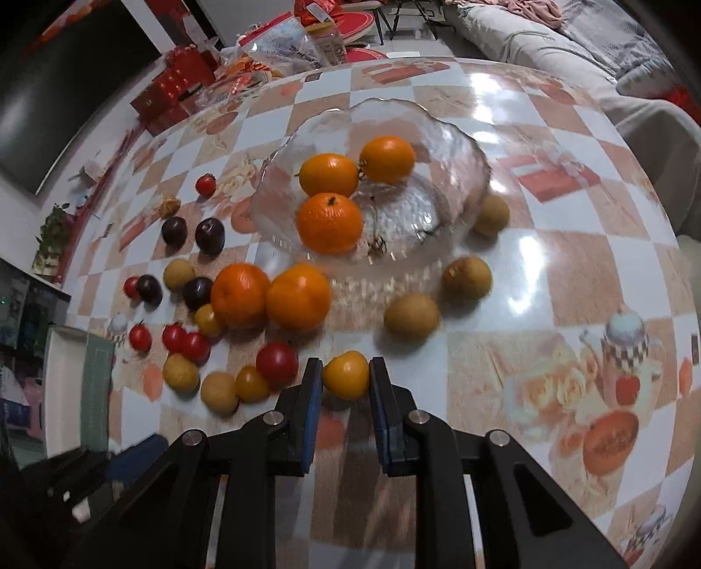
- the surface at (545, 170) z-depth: 14.7cm
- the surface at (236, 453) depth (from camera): 5.8cm
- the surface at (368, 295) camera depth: 15.1cm
